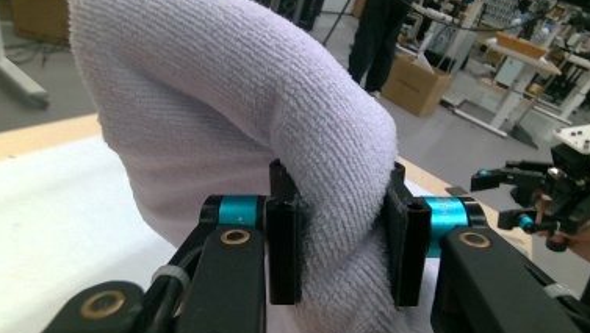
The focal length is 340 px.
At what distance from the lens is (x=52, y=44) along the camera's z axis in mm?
1974

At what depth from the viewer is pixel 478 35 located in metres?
3.207

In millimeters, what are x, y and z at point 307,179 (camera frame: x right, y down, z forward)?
(3, 3, 85)

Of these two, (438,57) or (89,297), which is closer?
(89,297)

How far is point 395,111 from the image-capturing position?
2750mm

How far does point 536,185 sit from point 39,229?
527 mm

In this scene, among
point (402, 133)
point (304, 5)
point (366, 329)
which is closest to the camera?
point (366, 329)

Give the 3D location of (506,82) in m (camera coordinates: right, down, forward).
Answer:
(2.578, -1.031, 4.077)

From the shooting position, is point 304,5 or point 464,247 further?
point 304,5

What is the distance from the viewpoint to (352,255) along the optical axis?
0.083 metres

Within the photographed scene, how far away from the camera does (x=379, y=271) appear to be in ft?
0.270

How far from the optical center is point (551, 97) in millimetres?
4682

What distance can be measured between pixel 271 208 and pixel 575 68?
6.079 metres

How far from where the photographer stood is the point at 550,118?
414.4 centimetres

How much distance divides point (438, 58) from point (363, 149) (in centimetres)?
357.8

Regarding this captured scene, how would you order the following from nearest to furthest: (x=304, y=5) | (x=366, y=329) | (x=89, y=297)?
(x=89, y=297) < (x=366, y=329) < (x=304, y=5)

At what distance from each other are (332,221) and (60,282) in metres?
0.262

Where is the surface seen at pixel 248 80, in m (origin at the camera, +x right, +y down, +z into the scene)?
(-0.012, -0.022, 0.086)

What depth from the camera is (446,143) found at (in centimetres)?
250.9

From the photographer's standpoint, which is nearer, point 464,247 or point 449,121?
point 464,247

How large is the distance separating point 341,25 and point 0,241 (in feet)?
16.794

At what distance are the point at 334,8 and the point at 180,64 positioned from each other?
18.017ft

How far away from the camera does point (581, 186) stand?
0.372 m
